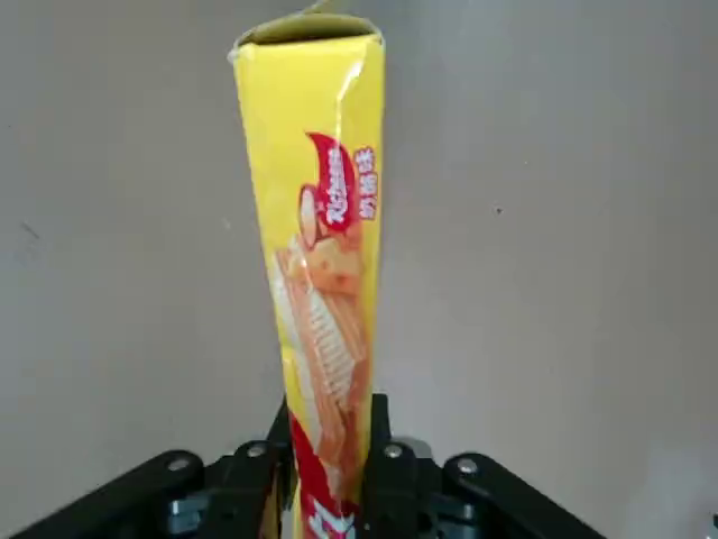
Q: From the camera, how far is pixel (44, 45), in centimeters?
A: 33.9 cm or so.
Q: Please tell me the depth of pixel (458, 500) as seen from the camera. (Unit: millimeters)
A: Roughly 98 mm from the viewpoint.
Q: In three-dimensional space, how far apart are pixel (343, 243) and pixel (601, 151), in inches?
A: About 12.6 in, straight-line.
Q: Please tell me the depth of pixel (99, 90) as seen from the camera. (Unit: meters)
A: The camera is 0.344 m from pixel (99, 90).
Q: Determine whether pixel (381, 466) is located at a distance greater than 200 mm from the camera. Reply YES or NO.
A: NO
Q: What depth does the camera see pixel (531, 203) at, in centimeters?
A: Roughly 34.9 cm from the viewpoint.
